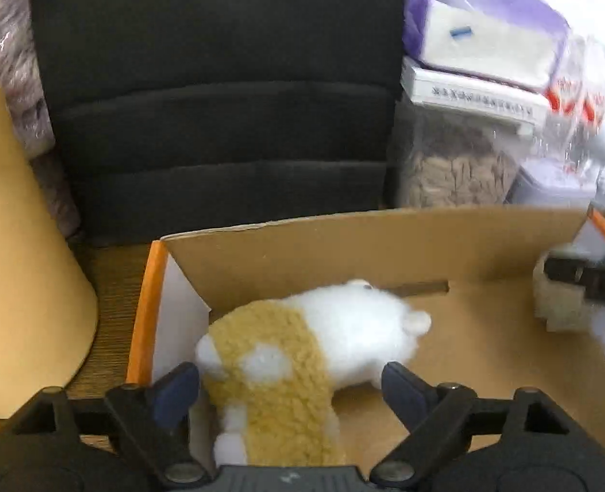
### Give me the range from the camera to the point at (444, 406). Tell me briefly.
I'd say 8.3 cm.

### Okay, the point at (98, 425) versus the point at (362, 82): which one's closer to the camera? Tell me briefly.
Going with the point at (98, 425).

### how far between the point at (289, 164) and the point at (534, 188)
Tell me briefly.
About 20.9 cm.

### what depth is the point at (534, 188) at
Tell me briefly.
Depth: 26.3 cm.

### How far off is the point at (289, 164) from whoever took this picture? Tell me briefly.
It's about 24.7 cm away.

